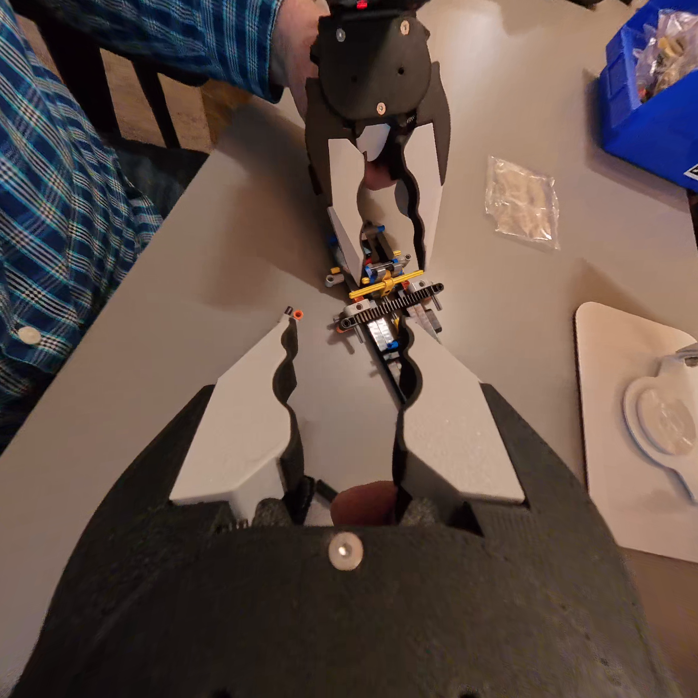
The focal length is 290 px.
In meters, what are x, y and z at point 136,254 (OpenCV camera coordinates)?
(-0.192, -0.085, 0.265)

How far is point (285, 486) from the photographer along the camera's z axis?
2.86 inches

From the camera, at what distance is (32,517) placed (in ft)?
0.548

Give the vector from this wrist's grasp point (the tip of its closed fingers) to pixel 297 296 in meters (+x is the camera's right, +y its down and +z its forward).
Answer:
(-0.043, -0.029, 0.093)

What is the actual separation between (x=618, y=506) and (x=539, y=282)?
0.699 ft

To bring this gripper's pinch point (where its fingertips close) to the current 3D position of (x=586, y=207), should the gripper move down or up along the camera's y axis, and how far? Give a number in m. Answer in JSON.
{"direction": "up", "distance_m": 0.162}

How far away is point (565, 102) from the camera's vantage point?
0.431 m

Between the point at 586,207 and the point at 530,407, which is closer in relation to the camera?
the point at 530,407

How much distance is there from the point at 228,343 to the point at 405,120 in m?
0.200

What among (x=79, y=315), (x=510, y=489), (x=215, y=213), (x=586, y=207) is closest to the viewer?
(x=510, y=489)

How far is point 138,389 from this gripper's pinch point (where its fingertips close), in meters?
0.157

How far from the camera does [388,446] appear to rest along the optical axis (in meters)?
0.223

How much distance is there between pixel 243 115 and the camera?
0.294 meters

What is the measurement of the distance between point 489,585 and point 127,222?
34.4 cm

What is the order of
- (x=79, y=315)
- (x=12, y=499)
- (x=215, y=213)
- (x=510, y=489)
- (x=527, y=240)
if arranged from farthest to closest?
(x=527, y=240)
(x=215, y=213)
(x=79, y=315)
(x=12, y=499)
(x=510, y=489)

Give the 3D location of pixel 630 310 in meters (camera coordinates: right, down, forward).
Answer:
(0.312, -0.043, 0.325)

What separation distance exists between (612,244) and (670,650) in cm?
38.5

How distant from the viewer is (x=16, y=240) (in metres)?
0.168

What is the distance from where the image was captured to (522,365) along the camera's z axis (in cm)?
27.2

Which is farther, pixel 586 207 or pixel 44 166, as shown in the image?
pixel 586 207

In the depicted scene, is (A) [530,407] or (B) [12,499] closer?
(B) [12,499]

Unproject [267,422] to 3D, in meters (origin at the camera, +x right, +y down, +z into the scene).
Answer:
(-0.022, 0.020, 0.078)

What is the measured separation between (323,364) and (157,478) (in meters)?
0.170

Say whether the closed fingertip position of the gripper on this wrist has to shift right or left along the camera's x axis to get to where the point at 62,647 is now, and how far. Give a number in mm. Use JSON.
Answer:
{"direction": "left", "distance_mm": 42}

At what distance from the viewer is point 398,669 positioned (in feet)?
0.125

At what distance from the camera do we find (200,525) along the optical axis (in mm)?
56

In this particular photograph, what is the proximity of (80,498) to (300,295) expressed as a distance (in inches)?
7.60
